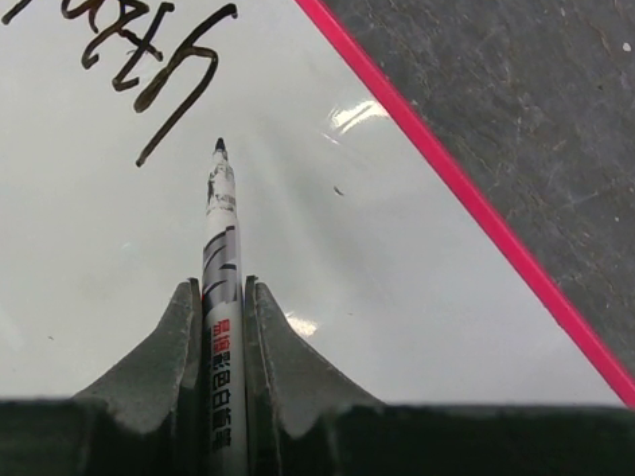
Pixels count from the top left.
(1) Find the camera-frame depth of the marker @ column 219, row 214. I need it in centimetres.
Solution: I'd estimate 15 centimetres.
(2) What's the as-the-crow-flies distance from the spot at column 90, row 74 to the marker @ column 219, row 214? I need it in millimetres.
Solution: The distance is about 108 millimetres.
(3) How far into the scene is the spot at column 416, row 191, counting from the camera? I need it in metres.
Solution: 0.19 metres, roughly.
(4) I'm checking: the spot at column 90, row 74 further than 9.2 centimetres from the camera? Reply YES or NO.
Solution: YES
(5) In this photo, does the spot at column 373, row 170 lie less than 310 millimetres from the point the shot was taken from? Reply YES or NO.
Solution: YES
